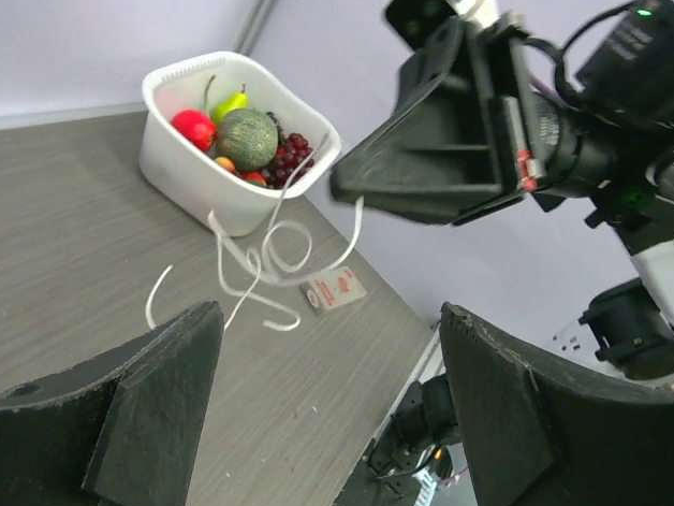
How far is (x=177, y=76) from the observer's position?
0.681 meters

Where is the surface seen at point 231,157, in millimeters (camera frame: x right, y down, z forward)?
(-191, -172, 762)

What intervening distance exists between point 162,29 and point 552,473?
0.859 meters

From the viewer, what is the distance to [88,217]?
0.599 m

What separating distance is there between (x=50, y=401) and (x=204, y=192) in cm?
61.5

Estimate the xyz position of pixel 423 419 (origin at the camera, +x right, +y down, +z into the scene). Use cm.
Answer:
(13.0, 25.0, 62.7)

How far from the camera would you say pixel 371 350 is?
75.6 cm

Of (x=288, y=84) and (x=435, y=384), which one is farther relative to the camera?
(x=288, y=84)

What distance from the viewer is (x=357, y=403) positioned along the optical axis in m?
0.670

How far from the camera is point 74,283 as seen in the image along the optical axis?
53.3 centimetres

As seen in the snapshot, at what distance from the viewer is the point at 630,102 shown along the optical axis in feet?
0.748

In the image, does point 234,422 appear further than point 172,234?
No

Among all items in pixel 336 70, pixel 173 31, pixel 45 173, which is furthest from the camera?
pixel 336 70

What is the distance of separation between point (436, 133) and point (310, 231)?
0.663 metres

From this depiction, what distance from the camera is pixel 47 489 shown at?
0.199 feet

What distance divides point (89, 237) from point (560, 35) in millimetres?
754

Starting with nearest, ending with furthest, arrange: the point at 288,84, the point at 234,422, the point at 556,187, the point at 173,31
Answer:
the point at 556,187 < the point at 234,422 < the point at 173,31 < the point at 288,84

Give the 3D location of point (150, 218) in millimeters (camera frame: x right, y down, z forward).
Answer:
(-291, -54, 658)

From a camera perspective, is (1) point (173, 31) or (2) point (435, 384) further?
(1) point (173, 31)

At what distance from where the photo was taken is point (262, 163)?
78.3 cm

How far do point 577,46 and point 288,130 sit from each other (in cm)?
53.3

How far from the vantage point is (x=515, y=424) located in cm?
8.3

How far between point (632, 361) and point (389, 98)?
0.598 metres
